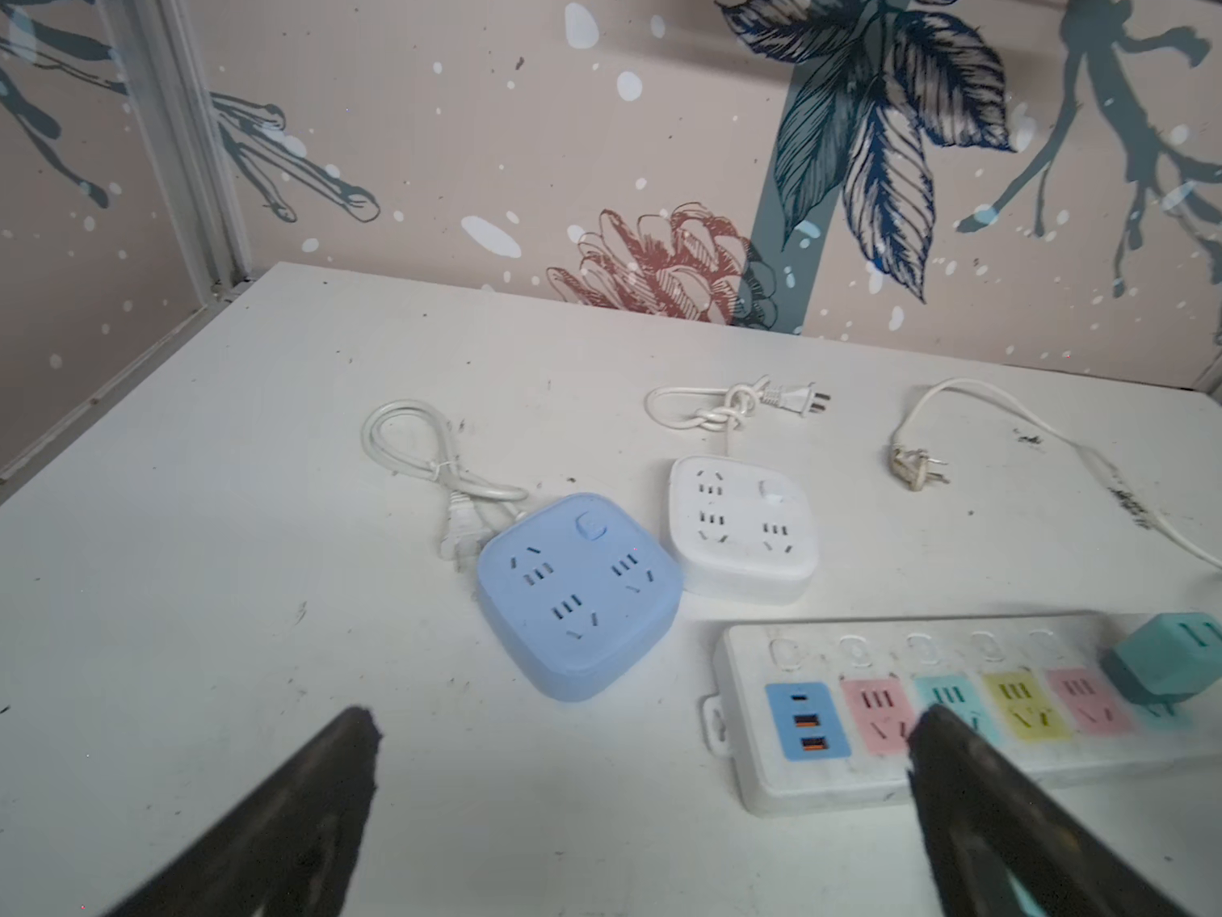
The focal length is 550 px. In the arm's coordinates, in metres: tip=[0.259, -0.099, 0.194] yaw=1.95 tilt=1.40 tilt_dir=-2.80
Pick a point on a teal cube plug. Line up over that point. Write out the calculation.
Teal cube plug: at (1173, 661)
Where the gripper would land: below the image
Error right in the image: about 0.301 m
Error up in the image: about 0.105 m
Image right, in the arm's axes = (cos(yaw), sin(yaw)) = (cos(1.95), sin(1.95)) = (-0.370, 0.929)
Image up, in the arm's axes = (-sin(yaw), cos(yaw)) = (-0.929, -0.370)
Move = error right * image right + error up * image up = 0.301 * (-0.370, 0.929) + 0.105 * (-0.929, -0.370) = (-0.209, 0.241) m
Target = tip + move = (0.259, -0.099) + (-0.209, 0.241) = (0.050, 0.142) m
Distance to move = sqrt((-0.209)^2 + 0.241^2) = 0.319 m
Lined up before moving (within 0.02 m)? 0.319 >= 0.02, so no
